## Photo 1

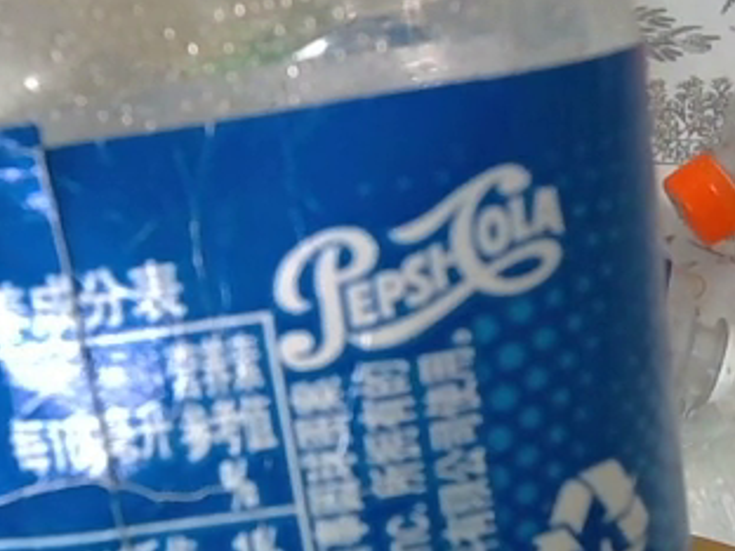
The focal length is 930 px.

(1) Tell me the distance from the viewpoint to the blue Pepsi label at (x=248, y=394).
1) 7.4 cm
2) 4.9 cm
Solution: 2)
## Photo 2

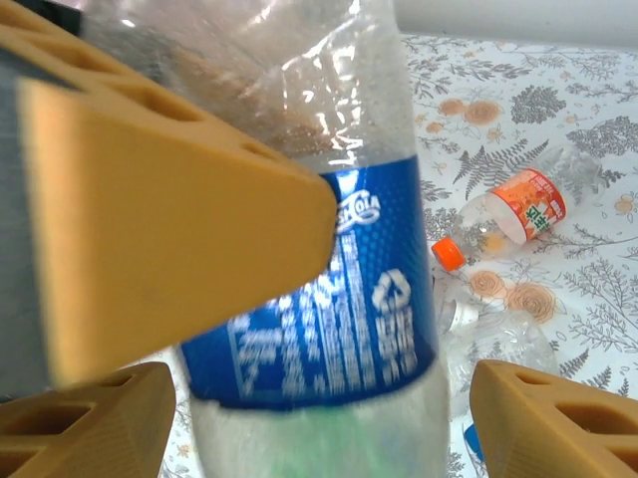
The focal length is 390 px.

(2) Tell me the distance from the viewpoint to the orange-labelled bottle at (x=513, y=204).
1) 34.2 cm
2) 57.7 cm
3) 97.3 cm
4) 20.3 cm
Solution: 1)
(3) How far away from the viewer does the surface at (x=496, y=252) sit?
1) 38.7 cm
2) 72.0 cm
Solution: 1)
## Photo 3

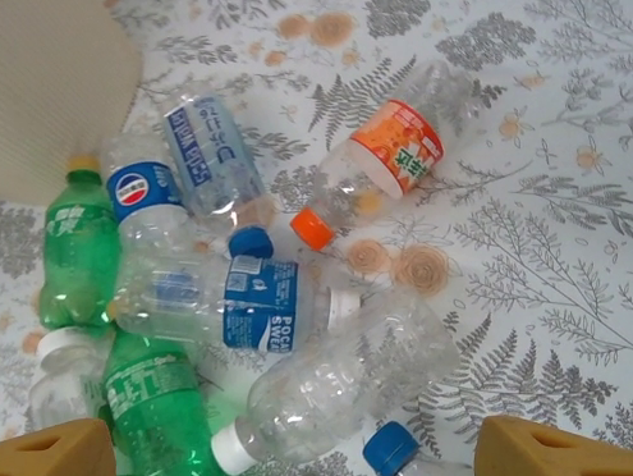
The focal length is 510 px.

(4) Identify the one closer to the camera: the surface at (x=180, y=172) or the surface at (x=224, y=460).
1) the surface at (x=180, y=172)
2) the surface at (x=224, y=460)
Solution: 2)
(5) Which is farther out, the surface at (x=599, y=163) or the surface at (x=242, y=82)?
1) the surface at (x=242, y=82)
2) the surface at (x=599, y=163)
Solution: 1)
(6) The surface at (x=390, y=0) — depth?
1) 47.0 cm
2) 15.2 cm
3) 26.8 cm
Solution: 1)
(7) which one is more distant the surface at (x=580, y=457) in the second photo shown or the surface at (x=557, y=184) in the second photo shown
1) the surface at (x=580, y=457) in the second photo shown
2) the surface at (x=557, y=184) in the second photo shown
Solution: 2)
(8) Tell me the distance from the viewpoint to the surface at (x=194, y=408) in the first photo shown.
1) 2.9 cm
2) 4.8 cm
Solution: 2)
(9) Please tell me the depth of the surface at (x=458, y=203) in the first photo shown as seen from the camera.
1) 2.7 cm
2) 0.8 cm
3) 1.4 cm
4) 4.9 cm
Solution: 4)
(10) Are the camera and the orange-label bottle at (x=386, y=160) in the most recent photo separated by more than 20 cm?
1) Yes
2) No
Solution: 1)
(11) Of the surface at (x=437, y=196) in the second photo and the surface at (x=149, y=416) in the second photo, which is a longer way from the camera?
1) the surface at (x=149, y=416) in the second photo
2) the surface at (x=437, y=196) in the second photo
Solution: 2)
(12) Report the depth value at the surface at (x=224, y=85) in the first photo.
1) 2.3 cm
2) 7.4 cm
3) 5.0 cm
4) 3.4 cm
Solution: 3)
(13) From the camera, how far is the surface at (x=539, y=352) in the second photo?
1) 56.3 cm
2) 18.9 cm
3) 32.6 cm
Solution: 3)
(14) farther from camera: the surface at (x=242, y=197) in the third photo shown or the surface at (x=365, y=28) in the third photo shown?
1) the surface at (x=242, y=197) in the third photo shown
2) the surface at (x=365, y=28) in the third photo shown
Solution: 2)
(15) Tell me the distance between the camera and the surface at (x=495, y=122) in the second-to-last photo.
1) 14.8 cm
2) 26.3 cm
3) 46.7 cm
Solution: 3)
